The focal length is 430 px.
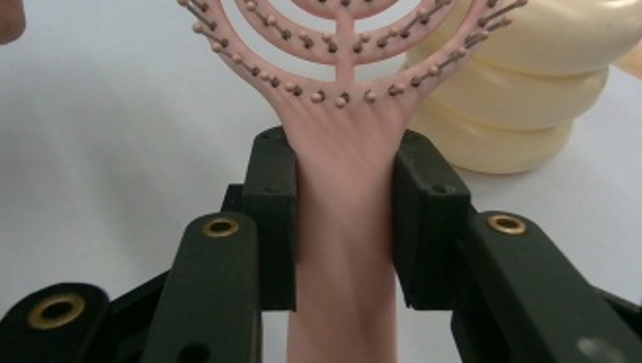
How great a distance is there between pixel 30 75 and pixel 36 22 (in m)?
0.067

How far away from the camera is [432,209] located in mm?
79

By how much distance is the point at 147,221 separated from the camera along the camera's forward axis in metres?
0.199

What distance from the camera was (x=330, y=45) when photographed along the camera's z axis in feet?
0.292

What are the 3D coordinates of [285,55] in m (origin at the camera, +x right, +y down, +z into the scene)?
(-0.025, -0.089, 0.297)

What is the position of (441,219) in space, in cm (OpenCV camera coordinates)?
(2.3, 0.7, 8.0)

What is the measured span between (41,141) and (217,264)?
0.701ft

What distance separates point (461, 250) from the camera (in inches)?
3.16

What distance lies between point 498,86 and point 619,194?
4.35 inches

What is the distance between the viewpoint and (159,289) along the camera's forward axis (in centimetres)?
7.2

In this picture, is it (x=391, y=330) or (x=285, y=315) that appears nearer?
(x=391, y=330)

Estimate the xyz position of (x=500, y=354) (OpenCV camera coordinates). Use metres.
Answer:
(0.029, 0.028, 0.070)

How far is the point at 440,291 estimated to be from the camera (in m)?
0.086

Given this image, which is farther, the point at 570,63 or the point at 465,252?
the point at 570,63

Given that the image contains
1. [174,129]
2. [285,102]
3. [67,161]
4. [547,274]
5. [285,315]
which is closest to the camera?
[547,274]

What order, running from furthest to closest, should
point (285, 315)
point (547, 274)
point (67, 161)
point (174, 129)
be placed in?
point (174, 129) → point (67, 161) → point (285, 315) → point (547, 274)

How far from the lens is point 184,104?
0.256 meters

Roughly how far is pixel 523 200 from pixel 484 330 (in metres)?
0.179

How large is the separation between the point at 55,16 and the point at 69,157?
0.156 m

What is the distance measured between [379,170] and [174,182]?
150mm

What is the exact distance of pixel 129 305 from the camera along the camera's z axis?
0.068 metres

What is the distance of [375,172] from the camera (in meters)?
0.094

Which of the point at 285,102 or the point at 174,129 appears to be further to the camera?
the point at 174,129
